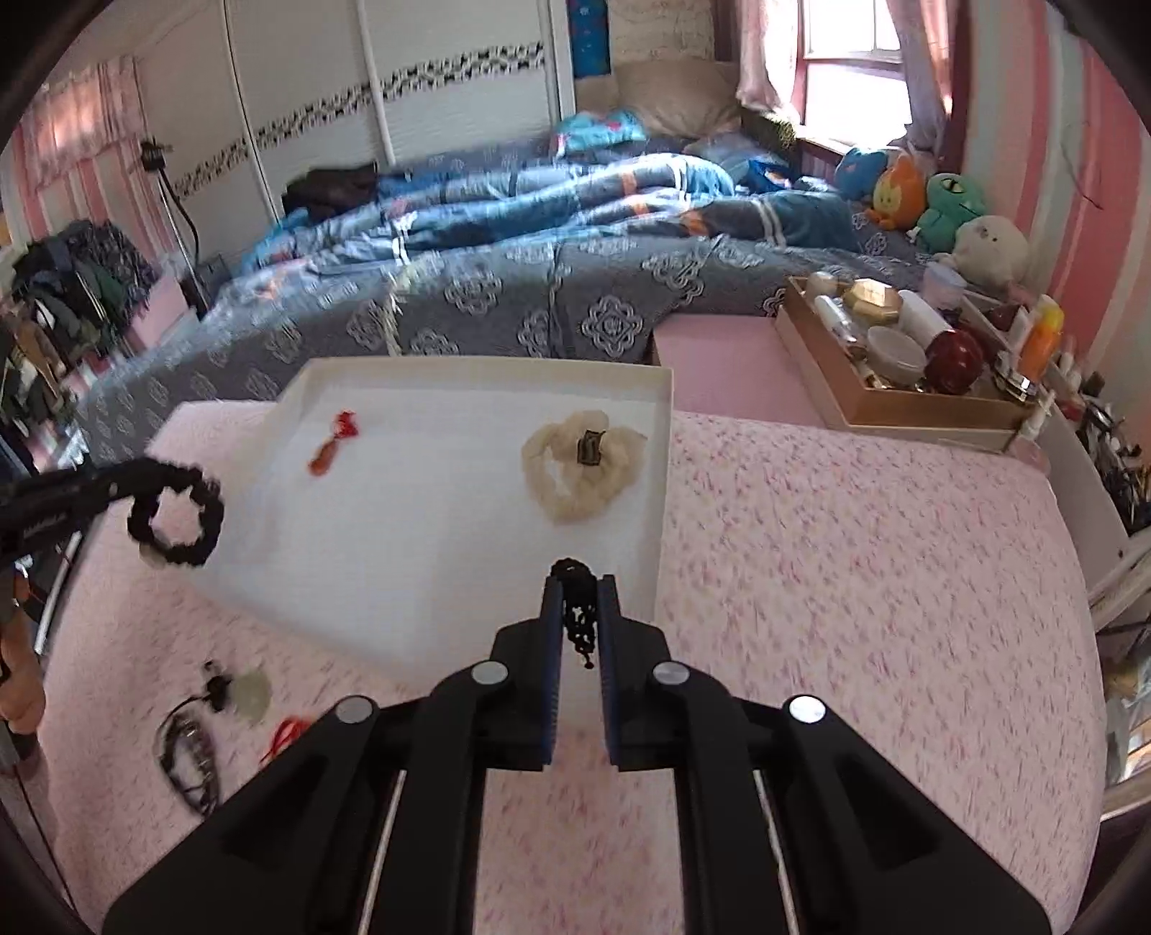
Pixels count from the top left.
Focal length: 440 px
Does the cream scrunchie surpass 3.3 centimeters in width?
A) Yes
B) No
A
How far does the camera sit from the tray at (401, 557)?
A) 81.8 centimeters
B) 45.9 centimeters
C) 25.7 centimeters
C
